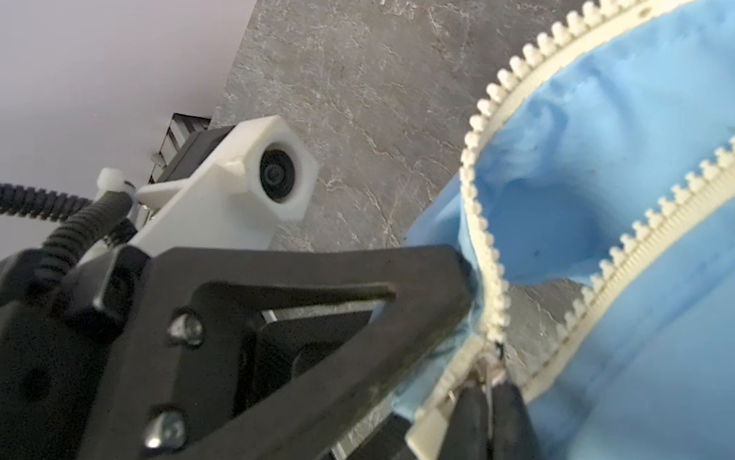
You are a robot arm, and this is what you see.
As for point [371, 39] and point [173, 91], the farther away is point [173, 91].
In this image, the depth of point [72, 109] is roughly 518 millimeters.
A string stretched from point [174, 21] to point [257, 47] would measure 96 millimeters.
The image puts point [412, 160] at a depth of 300 millimeters.
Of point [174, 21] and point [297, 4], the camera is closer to point [297, 4].
